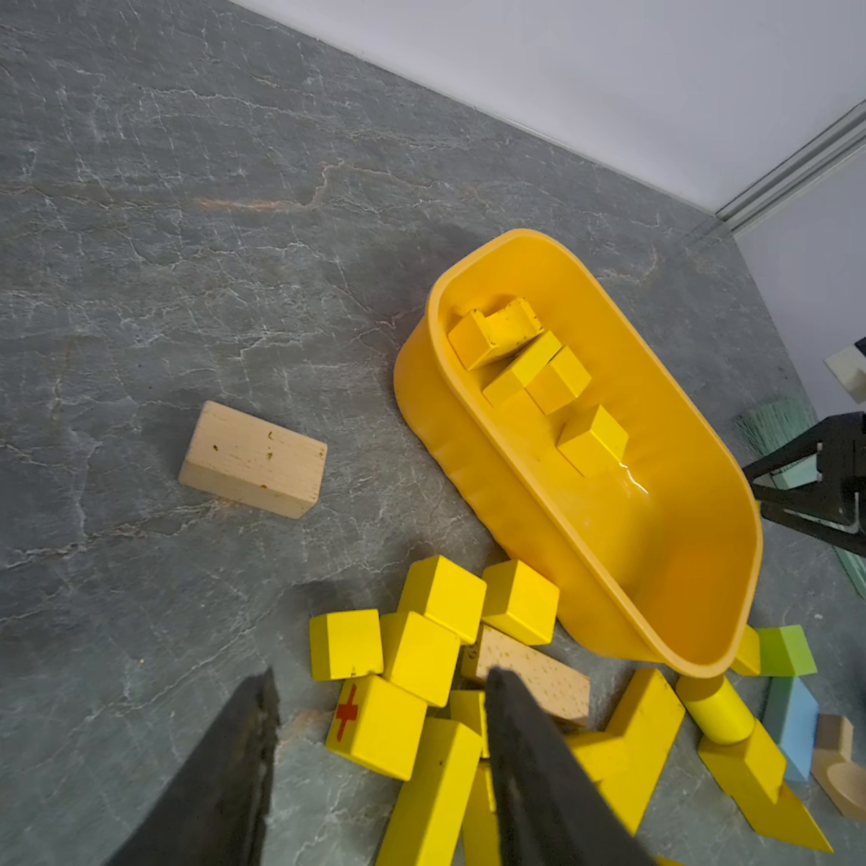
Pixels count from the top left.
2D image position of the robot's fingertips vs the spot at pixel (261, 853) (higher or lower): Higher.
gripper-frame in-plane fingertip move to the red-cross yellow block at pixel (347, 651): Left 1.0 cm; down 8.5 cm.
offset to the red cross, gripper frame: Left 1.0 cm; down 10.9 cm; forward 7.3 cm.
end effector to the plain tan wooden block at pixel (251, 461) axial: 12.3 cm.
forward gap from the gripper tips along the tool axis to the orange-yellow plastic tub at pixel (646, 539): 21.4 cm.
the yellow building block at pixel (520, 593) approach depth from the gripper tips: 12.6 cm.
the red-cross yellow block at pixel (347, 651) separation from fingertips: 11.9 cm.
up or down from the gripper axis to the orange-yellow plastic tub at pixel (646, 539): Down.
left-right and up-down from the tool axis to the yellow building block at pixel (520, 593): Right 7.8 cm; down 9.8 cm.
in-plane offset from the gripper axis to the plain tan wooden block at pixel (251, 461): Left 5.2 cm; down 2.2 cm.
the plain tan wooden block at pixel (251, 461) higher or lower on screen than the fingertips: Higher.
